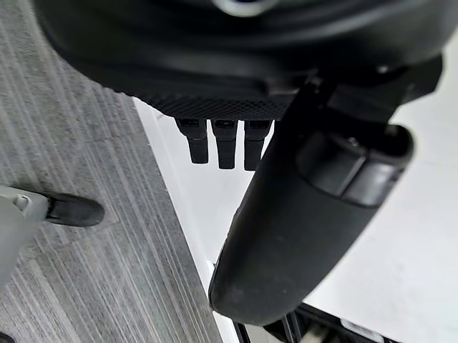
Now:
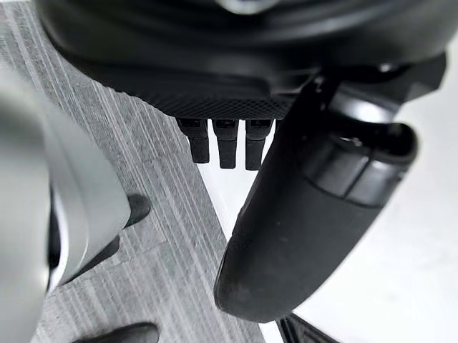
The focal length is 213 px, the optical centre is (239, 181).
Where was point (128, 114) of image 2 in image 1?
[79, 90]
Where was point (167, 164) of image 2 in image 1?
[120, 146]
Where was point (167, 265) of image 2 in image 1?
[120, 244]
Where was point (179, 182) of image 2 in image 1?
[133, 164]
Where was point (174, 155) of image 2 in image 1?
[129, 137]
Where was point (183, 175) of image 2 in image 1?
[137, 157]
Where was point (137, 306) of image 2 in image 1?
[89, 284]
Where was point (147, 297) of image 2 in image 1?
[98, 275]
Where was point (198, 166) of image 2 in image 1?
[154, 149]
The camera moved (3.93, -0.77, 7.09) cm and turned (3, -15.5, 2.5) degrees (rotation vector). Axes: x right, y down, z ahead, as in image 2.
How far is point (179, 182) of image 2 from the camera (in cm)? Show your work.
Match in image 1: (133, 164)
Lens distortion: small
Without the rotation = (133, 164) rotated by (-3, 15.5, -2.5) degrees = (198, 179)
Shift in x = 198 - 179 = 19 px
Pixels from centre = 198 - 239 = -41 px
Depth = (focal length · move right - pixels from centre · move ahead) / shift = (213 · 3.93 - (-41) · 7.09) / 19 = (837.09 - (-290.69)) / 19 = 1127.78 / 19 = 59.4 cm
